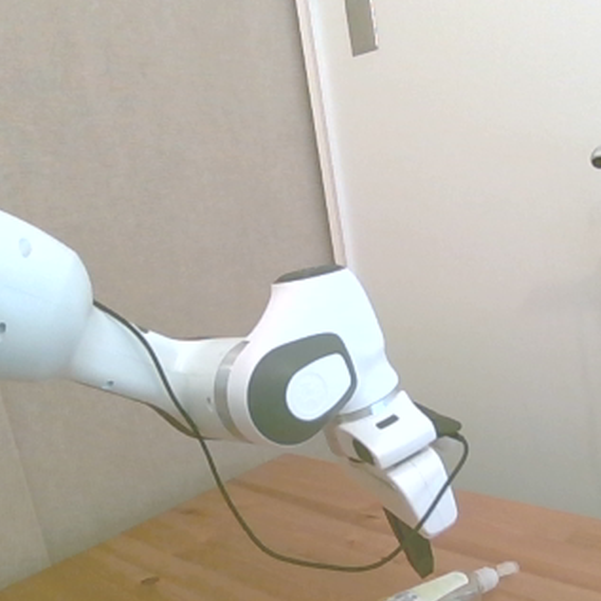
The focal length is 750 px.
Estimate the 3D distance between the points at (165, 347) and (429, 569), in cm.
35.6
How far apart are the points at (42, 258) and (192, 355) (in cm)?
21.8
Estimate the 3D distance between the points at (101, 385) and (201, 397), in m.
0.081
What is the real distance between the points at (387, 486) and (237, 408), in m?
0.180
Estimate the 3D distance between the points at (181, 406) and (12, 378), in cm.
19.1
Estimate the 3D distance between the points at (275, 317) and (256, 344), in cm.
3.1
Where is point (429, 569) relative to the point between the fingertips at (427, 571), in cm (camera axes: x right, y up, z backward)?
0.2, 0.4, 0.9
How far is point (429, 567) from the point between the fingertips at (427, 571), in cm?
1.2
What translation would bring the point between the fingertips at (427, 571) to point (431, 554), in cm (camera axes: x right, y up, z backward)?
0.3, 2.2, 1.5
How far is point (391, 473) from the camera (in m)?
0.666
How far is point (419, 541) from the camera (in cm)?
77.5
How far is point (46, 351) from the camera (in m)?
0.480
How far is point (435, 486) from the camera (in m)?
0.672
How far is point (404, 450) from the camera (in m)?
0.662
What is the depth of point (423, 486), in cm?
66.8
